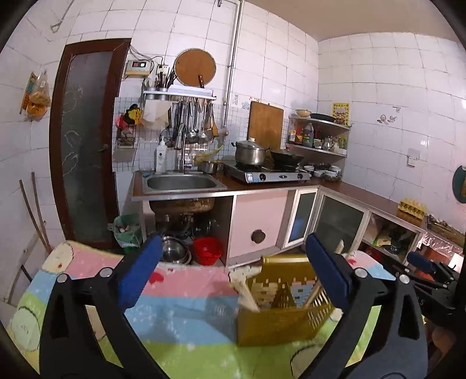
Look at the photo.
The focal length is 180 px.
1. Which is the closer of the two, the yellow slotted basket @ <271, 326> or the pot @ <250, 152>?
The yellow slotted basket.
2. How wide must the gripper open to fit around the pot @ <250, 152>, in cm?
Approx. 23.0 centimetres.
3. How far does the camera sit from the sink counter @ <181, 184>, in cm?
Approx. 115.4 centimetres.
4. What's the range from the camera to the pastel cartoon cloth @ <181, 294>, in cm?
Approx. 33.0 centimetres.
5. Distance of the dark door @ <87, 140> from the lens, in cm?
Approx. 105.7 centimetres.
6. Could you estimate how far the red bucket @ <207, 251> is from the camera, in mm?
Approx. 1282 millimetres.
